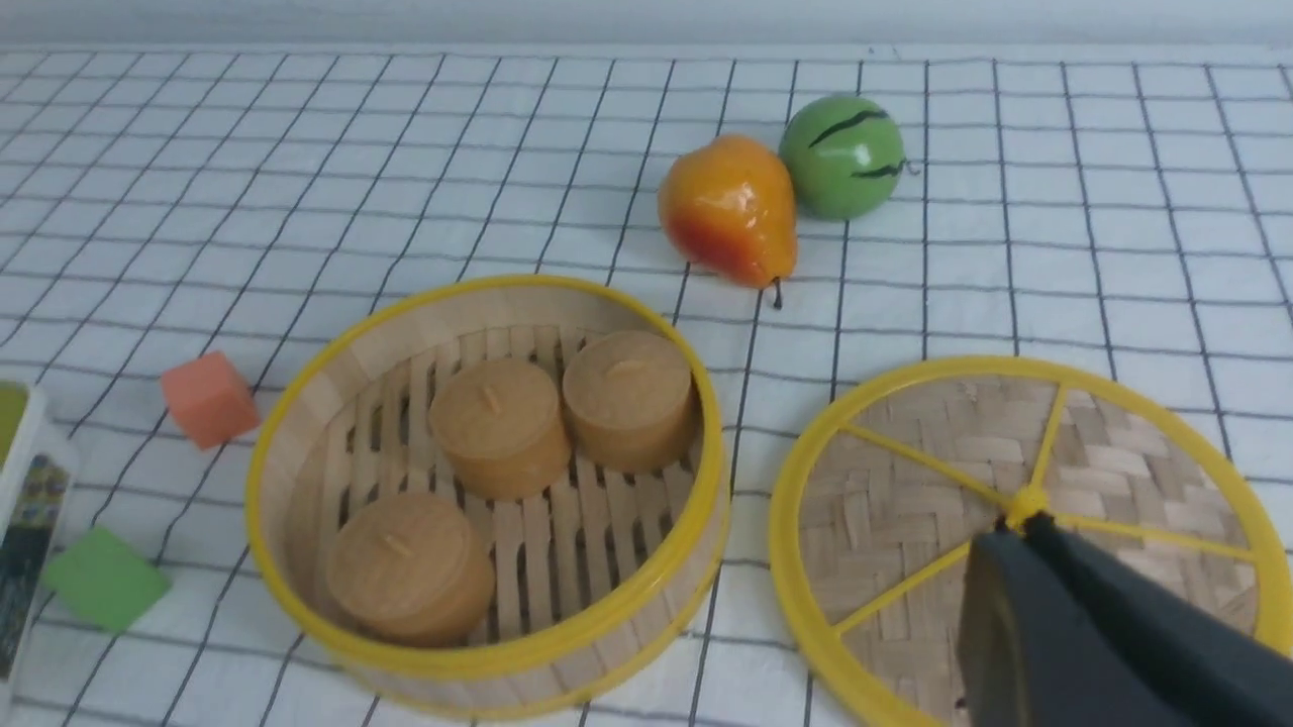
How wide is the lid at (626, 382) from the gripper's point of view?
About 60 millimeters.
